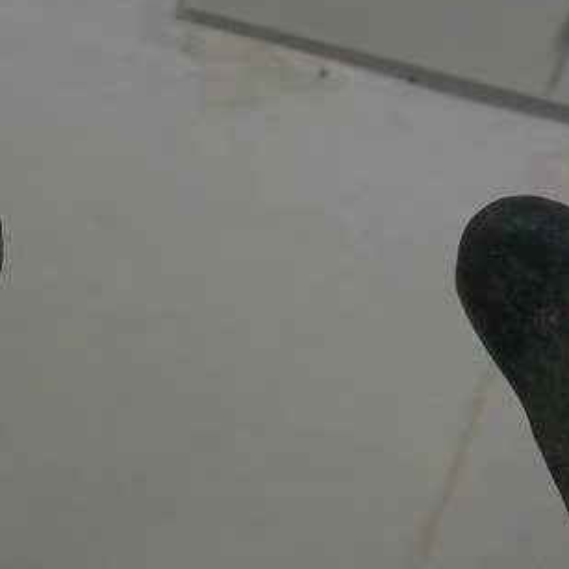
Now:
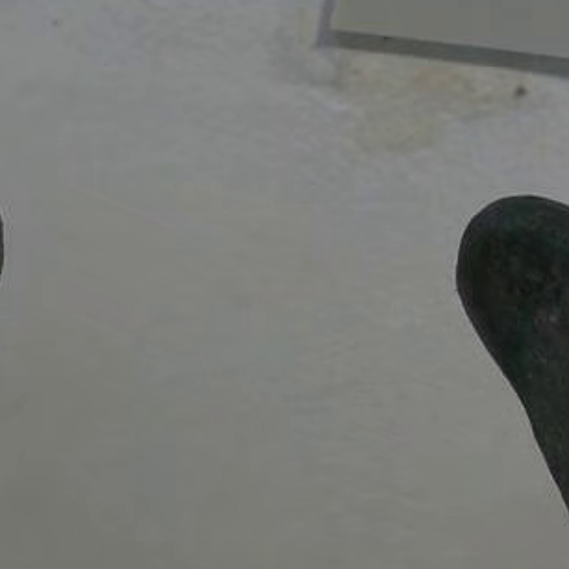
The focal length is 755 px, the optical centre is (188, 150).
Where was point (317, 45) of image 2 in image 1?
[175, 18]
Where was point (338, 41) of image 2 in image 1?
[190, 17]
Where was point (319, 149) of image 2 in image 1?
[175, 99]
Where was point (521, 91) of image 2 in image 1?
[324, 73]
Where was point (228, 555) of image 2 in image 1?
[92, 463]
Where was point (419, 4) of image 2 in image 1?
out of view
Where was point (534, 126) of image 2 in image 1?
[334, 102]
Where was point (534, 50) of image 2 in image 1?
[330, 42]
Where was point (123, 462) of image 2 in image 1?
[11, 356]
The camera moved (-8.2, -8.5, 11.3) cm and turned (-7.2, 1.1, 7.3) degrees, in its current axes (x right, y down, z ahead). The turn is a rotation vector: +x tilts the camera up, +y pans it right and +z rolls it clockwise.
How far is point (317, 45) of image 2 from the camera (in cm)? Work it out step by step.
In image 1: (175, 18)
Lens distortion: small
Corrected for the turn = (175, 18) rotated by (7.2, -1.1, -7.3) degrees = (137, -79)
Parallax in x = 137 - 317 = -180 px
Pixels from centre = 137 - 188 = -51 px
Depth = (focal length × move right - pixels from centre × move ahead) / parallax = (755 × (-8.2) - (-51) × 11.3) / (-180) = (-6191 - (-576.3)) / (-180) = -5614.7 / (-180) = 31.2 cm
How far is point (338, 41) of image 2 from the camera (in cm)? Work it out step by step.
In image 1: (190, 17)
Lens distortion: small
Corrected for the turn = (190, 17) rotated by (7.2, -1.1, -7.3) degrees = (152, -82)
Parallax in x = 152 - 338 = -186 px
Pixels from centre = 152 - 188 = -36 px
Depth = (focal length × move right - pixels from centre × move ahead) / parallax = (755 × (-8.2) - (-36) × 11.3) / (-186) = (-6191 - (-406.8)) / (-186) = -5784.2 / (-186) = 31.1 cm
